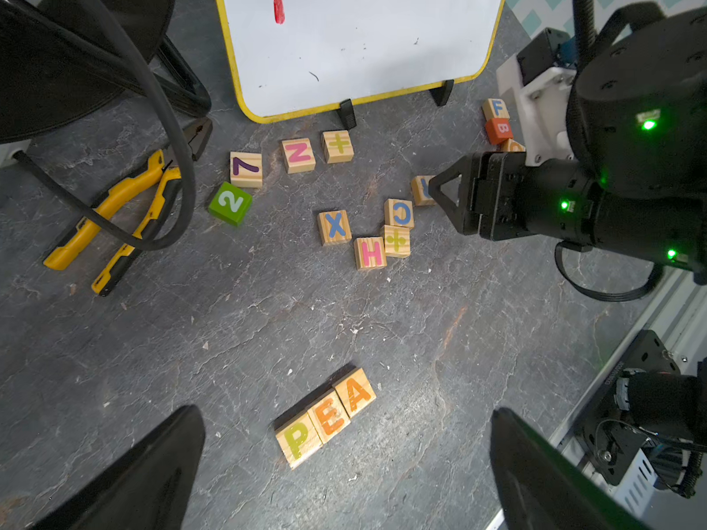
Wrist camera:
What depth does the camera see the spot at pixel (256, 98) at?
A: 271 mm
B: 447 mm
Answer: A
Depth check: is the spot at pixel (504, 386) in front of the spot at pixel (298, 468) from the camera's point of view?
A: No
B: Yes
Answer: A
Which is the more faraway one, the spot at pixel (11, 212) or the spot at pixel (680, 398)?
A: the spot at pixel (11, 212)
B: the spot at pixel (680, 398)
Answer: B
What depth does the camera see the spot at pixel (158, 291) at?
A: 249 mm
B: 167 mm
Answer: A
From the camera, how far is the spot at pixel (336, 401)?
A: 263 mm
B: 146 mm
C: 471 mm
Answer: A
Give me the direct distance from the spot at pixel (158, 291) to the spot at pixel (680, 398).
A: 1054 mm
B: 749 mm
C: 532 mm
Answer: C
